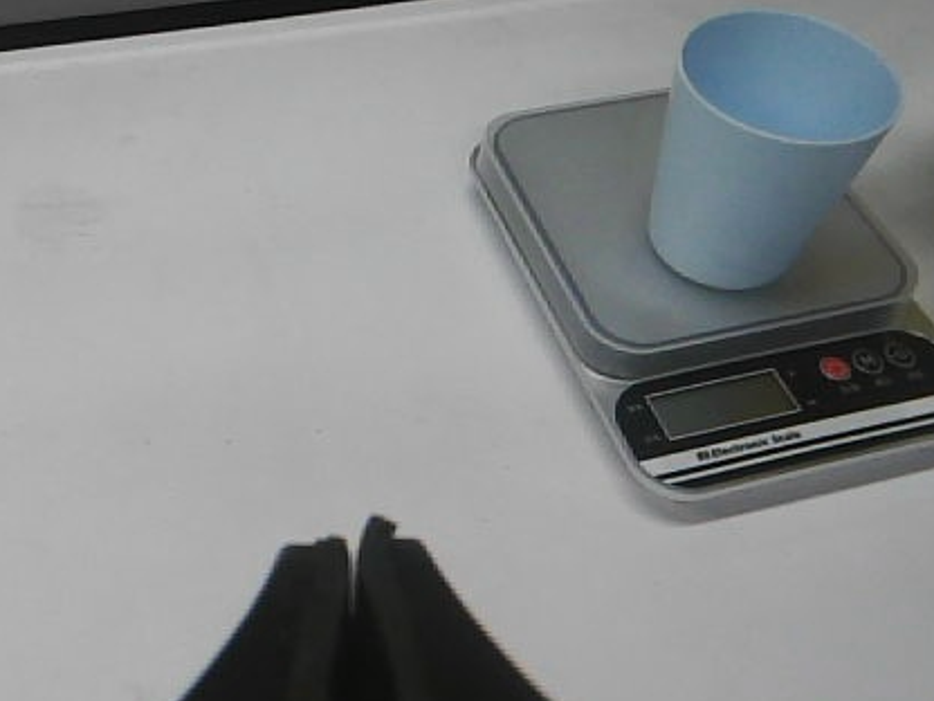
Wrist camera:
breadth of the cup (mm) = 70
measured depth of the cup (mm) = 366
